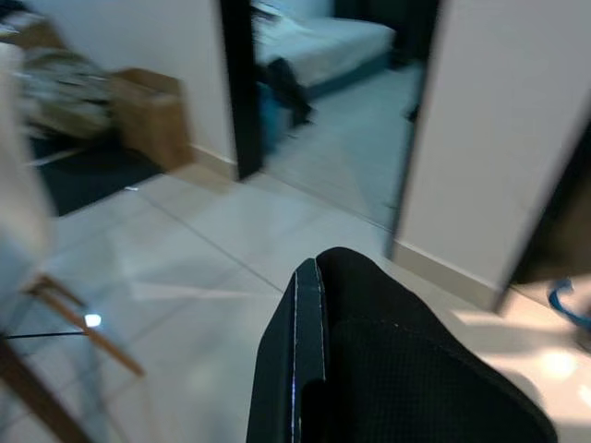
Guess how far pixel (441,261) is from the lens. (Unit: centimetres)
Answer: Around 112.8cm
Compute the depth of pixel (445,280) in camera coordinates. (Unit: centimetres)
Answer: Around 114.2cm
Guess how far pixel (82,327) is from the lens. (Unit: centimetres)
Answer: Around 83.3cm
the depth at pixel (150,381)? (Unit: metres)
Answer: Around 0.923m
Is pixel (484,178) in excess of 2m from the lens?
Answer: Nope
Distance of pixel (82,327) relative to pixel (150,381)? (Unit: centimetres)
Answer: Around 21.7cm
